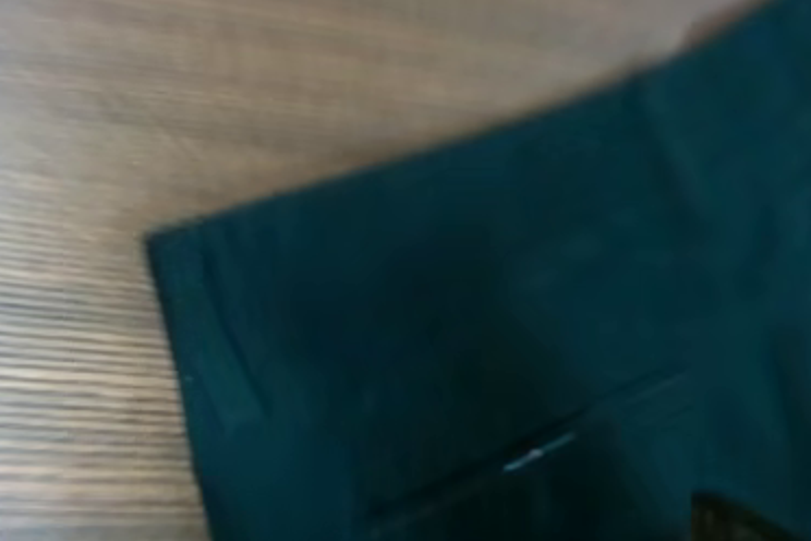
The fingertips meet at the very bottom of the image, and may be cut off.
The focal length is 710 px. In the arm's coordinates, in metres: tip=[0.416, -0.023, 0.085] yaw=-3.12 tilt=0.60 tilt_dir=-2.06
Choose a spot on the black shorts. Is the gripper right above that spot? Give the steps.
Black shorts: pixel (679, 293)
Where the gripper would land: (222, 421)
Offset right in the image ≈ 0.157 m
Offset up in the image ≈ 0.038 m
Image right, in the arm's axes = (cos(yaw), sin(yaw)) = (cos(-3.12), sin(-3.12)) = (-1.000, -0.022)
Image up, in the arm's axes = (-sin(yaw), cos(yaw)) = (0.022, -1.000)
Move = offset right × image right + offset up × image up = 0.157 × (-1.000, -0.022) + 0.038 × (0.022, -1.000) = (-0.156, -0.041) m
Target = tip + move = (0.416, -0.023) + (-0.156, -0.041) = (0.260, -0.064) m
Distance to move = √((-0.156)² + (-0.041)²) = 0.161 m
Lined up (within 0.02 m)? 0.161 ≥ 0.02, so no
